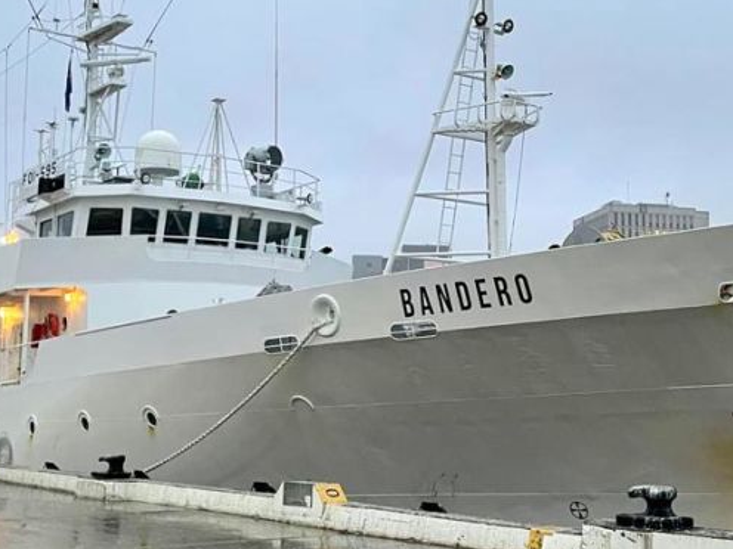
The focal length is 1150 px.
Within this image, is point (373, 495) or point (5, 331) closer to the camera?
point (373, 495)

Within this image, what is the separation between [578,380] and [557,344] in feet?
1.27

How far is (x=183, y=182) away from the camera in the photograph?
1895 cm

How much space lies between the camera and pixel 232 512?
12.0 meters

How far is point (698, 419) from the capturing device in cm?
1013

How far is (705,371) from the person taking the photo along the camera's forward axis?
993cm

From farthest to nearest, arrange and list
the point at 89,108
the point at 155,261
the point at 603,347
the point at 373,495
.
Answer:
1. the point at 89,108
2. the point at 155,261
3. the point at 373,495
4. the point at 603,347

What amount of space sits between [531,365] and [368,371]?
2.00m

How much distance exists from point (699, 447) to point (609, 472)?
979 mm

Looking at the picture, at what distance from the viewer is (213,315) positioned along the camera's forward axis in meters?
13.9

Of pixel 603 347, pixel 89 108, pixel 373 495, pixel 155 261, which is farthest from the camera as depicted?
pixel 89 108

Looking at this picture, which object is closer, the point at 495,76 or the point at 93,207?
the point at 495,76

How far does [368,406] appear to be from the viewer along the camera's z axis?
12381 mm

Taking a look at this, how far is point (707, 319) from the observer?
31.9 feet

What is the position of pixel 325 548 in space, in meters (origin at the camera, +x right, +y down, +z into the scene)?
(-0.31, 2.16, 9.43)

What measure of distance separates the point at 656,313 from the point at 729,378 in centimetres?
84

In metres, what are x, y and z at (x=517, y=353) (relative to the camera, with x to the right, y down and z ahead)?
(1.43, 0.74, 10.84)

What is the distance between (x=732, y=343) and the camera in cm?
971

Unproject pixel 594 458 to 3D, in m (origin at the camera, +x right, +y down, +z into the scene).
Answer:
(2.15, 1.72, 10.86)

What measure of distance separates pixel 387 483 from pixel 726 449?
4.01 m

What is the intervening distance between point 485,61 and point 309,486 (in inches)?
212

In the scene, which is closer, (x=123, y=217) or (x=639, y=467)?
(x=639, y=467)

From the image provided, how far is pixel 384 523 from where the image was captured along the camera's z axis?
9973 mm
